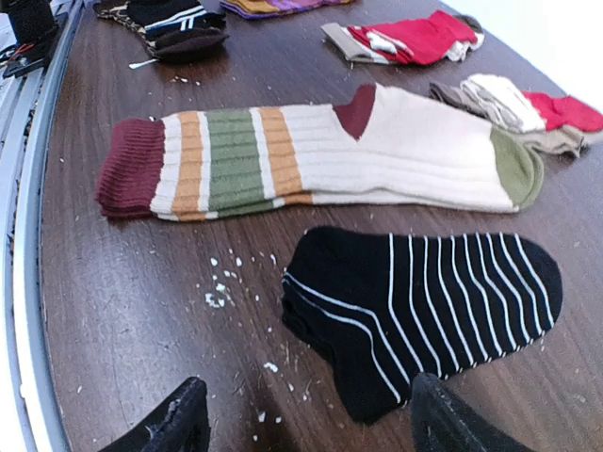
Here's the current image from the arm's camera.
If the gripper were to line up with the black striped sock at x=392, y=308, would it shift left or right?
Answer: right
Compute the left/right, up/down and forward/back components of the move to the banded sock at x=189, y=165, in the hand frame. (in inches) No need to be exact.
Answer: left: 3, up: 2, forward: 5
Along the gripper's pointing direction, would the black striped sock at x=392, y=308 lie beyond a 4.1 inches advance?
Answer: No.
